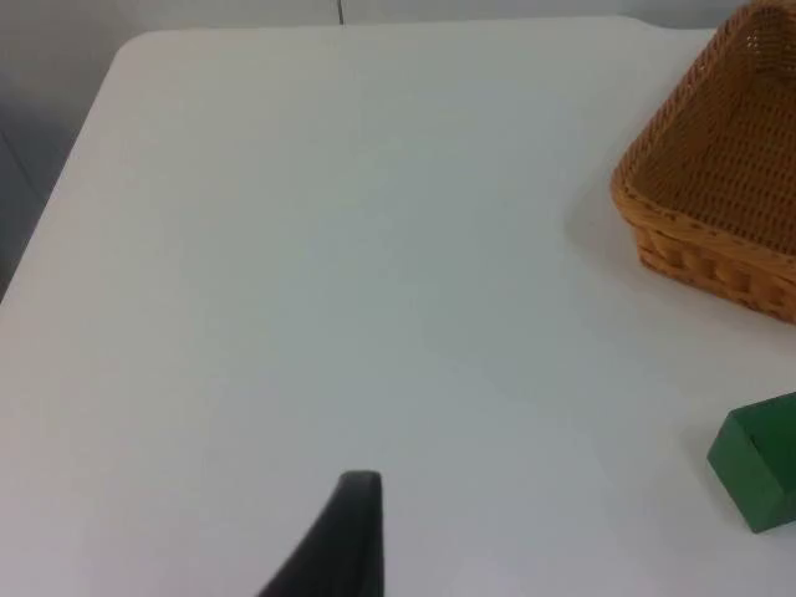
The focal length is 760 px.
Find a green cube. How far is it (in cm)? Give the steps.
Pixel: (759, 459)
Endpoints: (751, 404), (751, 530)
Size in the image = 530 − 404 = 126 px
True size ≈ 6.8 cm
Distance from the camera = focal length × true size ÷ size in the image = 760 × 6.8 ÷ 126 = 41.0 cm
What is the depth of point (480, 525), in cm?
41.1
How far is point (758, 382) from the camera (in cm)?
46.1
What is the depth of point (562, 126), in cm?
62.6
